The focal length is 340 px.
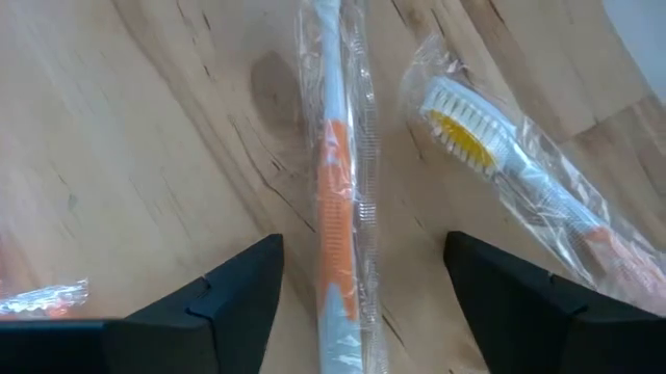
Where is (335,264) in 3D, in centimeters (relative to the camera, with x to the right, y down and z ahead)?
(-0.1, 2.1, 9.2)

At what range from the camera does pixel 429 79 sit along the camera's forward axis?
0.096 m

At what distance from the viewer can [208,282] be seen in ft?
0.229

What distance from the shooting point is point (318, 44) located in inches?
3.80

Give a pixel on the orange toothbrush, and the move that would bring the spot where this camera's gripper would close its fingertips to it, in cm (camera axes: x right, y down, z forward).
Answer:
(335,208), offset (-1.2, -1.2, -1.5)

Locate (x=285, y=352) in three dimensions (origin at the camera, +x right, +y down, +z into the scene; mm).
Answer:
(-17, 52, 105)

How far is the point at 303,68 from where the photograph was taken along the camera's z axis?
0.098 meters

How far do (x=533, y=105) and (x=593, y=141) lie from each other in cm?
2.0

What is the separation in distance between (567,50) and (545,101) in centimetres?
1.5

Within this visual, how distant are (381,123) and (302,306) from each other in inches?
2.37

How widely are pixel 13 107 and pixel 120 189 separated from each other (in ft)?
0.140

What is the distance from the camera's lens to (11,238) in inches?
4.27

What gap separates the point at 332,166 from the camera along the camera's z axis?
0.095m

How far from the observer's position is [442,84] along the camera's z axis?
9.5 cm

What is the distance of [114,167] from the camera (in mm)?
104
